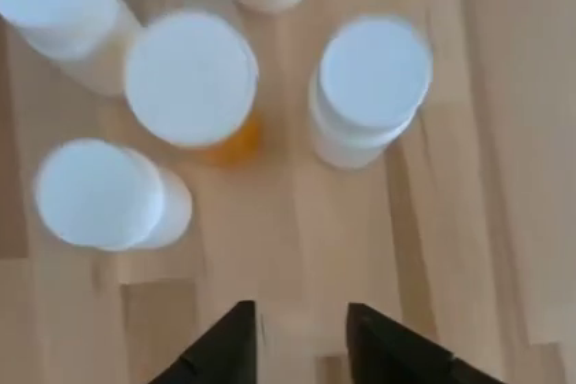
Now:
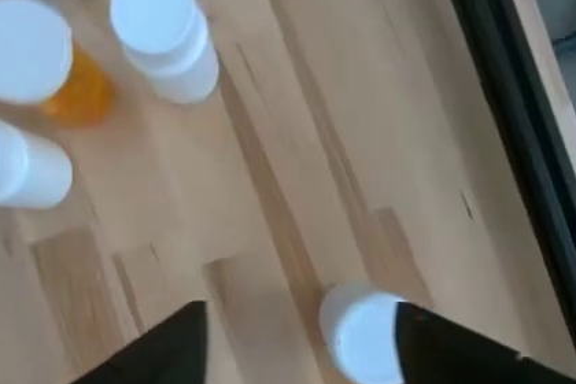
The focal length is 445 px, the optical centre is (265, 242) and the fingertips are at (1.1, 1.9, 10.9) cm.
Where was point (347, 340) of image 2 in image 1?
out of view
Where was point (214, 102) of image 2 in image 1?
[374, 170]
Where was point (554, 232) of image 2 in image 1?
out of view
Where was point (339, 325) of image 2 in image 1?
out of view
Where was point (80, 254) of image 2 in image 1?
[177, 308]
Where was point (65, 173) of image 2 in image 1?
[184, 216]
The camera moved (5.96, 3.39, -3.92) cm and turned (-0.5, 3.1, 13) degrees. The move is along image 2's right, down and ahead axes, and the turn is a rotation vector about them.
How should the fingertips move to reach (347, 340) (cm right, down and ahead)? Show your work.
Match in image 1: out of view, so can't triangulate
Estimated depth ≈ 17.9 cm
Right of the camera = (x - centre x) * depth / focal length = (347 - 265) * 17.9 / 445 = 3.3 cm
Down from the camera = (y - centre y) * depth / focal length = (340 - 242) * 17.9 / 445 = 3.9 cm
Offset = (right, down, depth) - fingertips = (3.3, 3.9, 17.9) - (1.1, 1.9, 10.9) = (2.2, 2.0, 7.0) cm
Between the fingers? no
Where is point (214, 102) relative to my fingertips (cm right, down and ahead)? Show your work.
Match in image 1: (374, 170)
Lens distortion: small
With the camera's turn undone = (374, 170) rotated by (0.5, -3.1, -13) degrees = (330, 147)
Shift in x = 330 - 214 = 116 px
Pixels from centre = 330 - 265 = 65 px
Depth = (focal length * move right - pixels from centre * move ahead) / shift = (445 * 5.96 - 65 * (-3.92)) / 116 = (2652.2 - (-254.8)) / 116 = 2907 / 116 = 25.1 cm
Right of the camera = (x - centre x) * depth / focal length = (214 - 265) * 25.1 / 445 = -2.9 cm
Down from the camera = (y - centre y) * depth / focal length = (102 - 242) * 25.1 / 445 = -7.9 cm
Offset = (right, down, depth) - fingertips = (-2.9, -7.9, 25.1) - (1.1, 1.9, 10.9) = (-4.0, -9.8, 14.2) cm
Between the fingers? no
